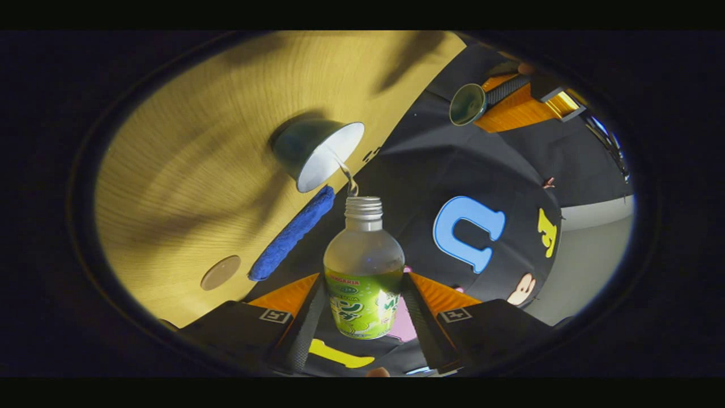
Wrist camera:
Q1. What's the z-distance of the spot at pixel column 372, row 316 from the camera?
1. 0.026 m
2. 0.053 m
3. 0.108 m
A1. 3.

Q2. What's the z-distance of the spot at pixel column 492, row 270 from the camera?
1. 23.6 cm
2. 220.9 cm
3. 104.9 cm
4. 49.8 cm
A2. 4.

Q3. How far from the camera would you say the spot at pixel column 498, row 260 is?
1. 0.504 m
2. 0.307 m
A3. 1.

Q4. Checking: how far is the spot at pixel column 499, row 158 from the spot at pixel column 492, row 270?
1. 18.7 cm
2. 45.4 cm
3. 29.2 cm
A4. 2.

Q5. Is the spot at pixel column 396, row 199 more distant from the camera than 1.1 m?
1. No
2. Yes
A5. 1.

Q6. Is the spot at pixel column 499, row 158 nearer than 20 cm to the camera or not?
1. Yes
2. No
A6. 2.

